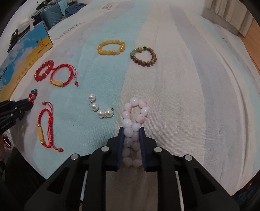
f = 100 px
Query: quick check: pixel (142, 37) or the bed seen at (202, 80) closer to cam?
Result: The bed seen at (202, 80).
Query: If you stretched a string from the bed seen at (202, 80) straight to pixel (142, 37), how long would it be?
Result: 192 millimetres.
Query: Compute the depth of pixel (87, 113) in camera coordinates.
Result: 137 millimetres.
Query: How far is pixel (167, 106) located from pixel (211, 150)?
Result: 108 millimetres.
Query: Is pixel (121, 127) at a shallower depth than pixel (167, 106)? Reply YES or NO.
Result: YES.
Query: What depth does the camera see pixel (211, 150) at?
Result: 111 millimetres.
